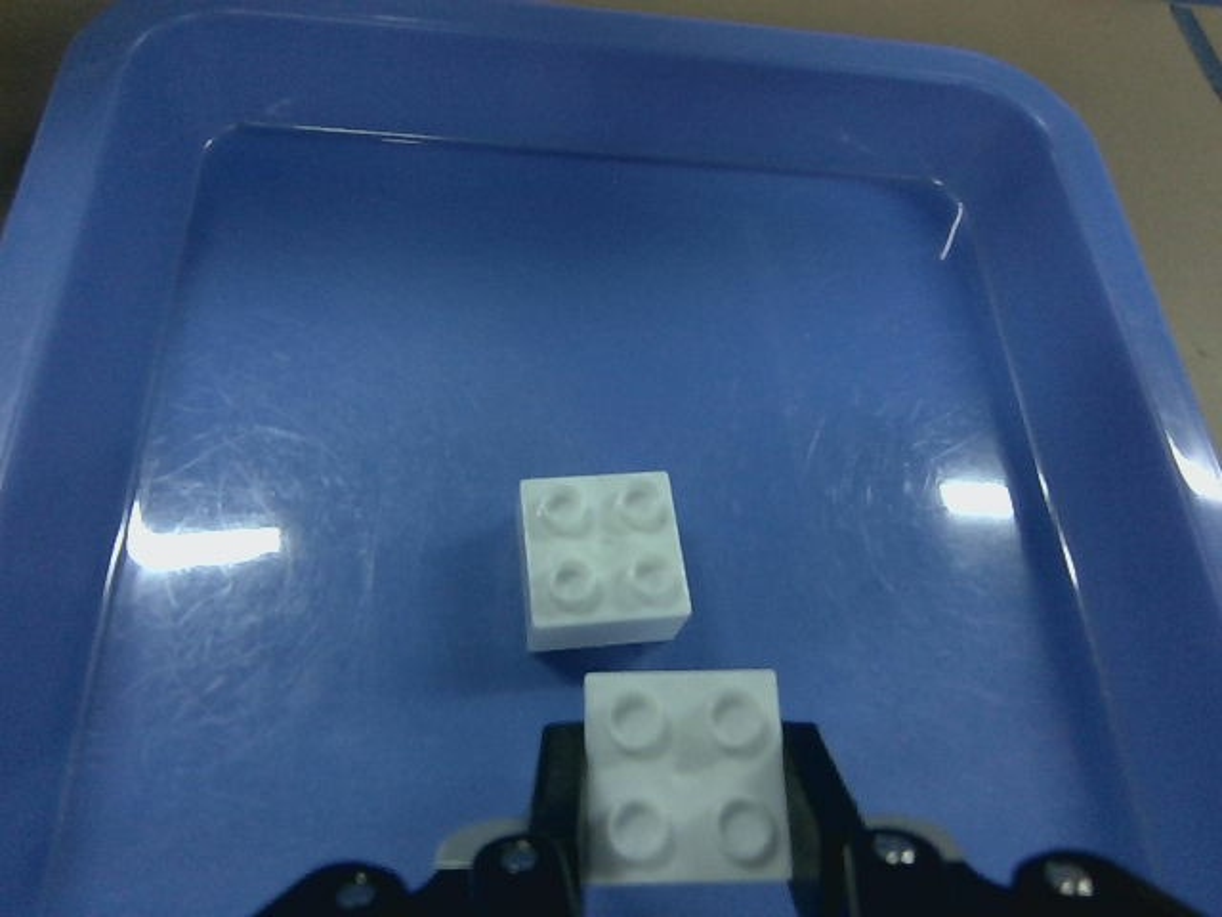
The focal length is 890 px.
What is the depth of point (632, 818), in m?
0.136
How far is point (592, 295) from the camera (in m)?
0.234
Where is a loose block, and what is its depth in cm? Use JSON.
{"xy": [606, 558], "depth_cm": 18.0}
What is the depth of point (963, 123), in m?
0.258
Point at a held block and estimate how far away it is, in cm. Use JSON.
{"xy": [682, 774], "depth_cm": 14.0}
